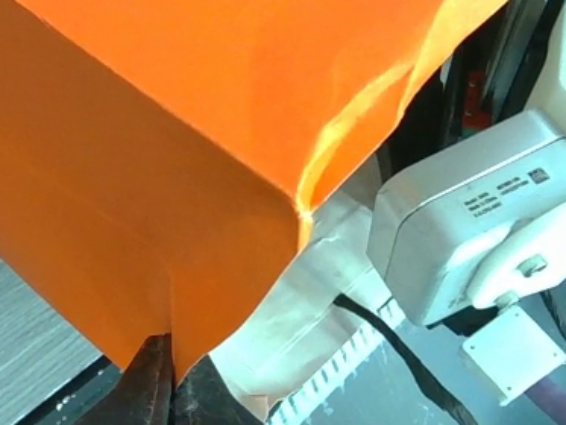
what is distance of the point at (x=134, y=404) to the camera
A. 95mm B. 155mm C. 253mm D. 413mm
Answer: A. 95mm
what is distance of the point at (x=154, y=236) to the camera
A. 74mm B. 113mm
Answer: B. 113mm
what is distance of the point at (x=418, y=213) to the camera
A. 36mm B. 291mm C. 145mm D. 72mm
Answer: C. 145mm
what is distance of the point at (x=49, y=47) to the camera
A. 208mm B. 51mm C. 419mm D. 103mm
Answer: D. 103mm
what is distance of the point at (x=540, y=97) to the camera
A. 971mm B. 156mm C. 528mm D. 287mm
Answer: B. 156mm
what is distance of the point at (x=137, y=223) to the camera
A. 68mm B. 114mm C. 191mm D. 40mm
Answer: B. 114mm
